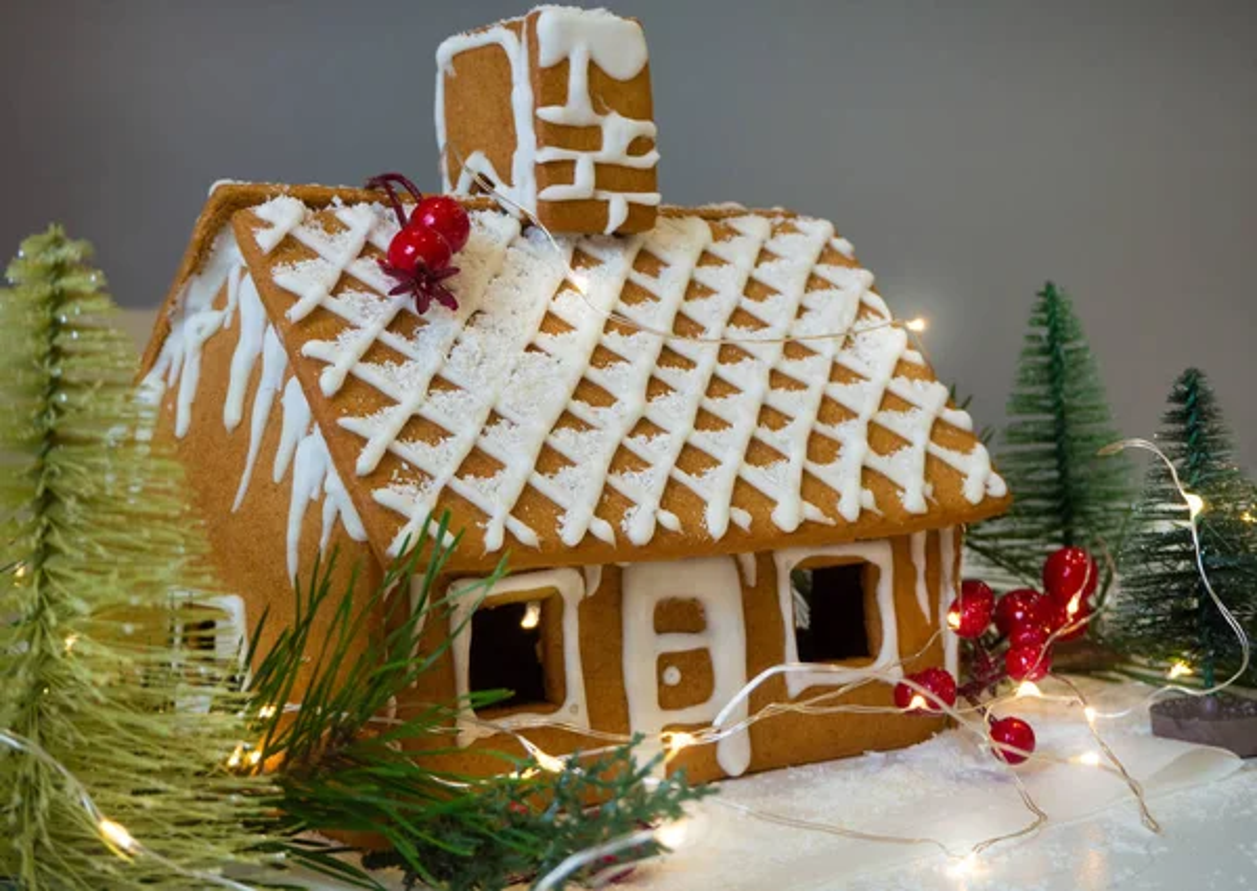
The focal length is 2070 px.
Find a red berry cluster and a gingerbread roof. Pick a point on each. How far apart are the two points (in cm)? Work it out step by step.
Red berry cluster: pixel (1021, 638), depth ≈ 52.5 cm
Gingerbread roof: pixel (608, 380), depth ≈ 50.3 cm
Offset in the image plane ≈ 12.3 cm
Depth offset = 52.5 - 50.3 = 2.2 cm
Straight-line distance = sqrt(offset in the image plane^2 + depth offset^2) = sqrt(12.3^2 + 2.2^2) = 12.5 cm
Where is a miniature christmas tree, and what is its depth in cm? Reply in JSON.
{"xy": [1167, 546], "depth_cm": 52.7}
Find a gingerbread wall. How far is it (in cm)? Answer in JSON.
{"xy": [704, 669], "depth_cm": 50.1}
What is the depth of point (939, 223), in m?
0.788
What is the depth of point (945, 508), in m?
0.521
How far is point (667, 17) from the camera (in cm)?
76.3
